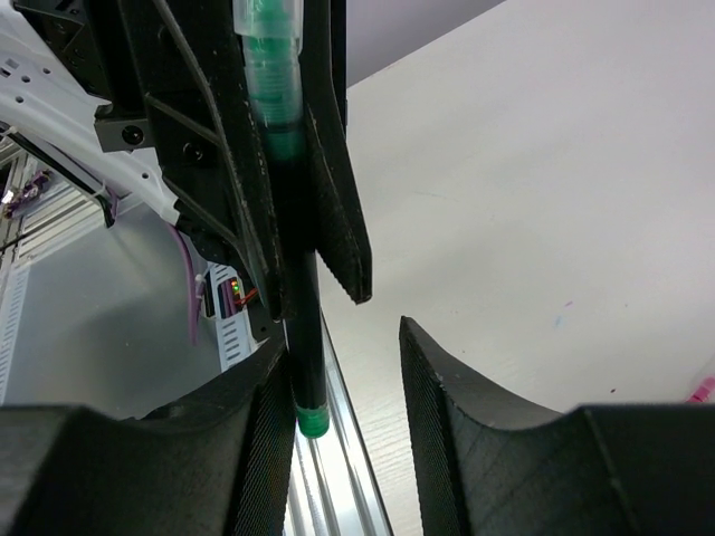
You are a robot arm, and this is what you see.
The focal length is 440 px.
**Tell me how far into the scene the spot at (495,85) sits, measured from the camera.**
The estimated depth of the spot at (495,85) from the camera is 55.5 centimetres.

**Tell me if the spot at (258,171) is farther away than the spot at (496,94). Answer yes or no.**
no

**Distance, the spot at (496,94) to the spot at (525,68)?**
The distance of the spot at (496,94) from the spot at (525,68) is about 5.2 centimetres.

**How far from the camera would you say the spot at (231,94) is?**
The spot at (231,94) is at a depth of 7.9 centimetres.

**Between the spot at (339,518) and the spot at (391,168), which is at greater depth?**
Of the spot at (339,518) and the spot at (391,168), the more distant from the viewpoint is the spot at (391,168).

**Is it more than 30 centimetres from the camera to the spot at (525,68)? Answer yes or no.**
yes

